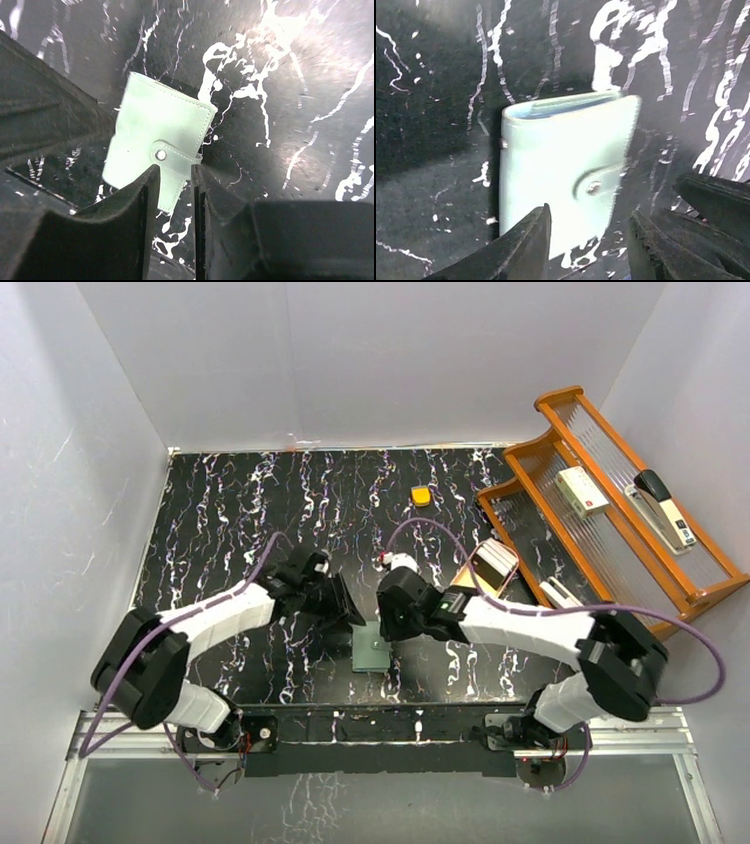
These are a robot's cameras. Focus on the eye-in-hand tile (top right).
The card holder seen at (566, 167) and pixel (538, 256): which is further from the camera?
It would be the card holder seen at (566, 167).
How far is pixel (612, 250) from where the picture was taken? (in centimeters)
I'd say 31.7 cm.
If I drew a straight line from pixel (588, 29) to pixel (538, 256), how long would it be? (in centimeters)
I get 10.8 cm.
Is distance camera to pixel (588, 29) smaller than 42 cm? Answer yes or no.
yes
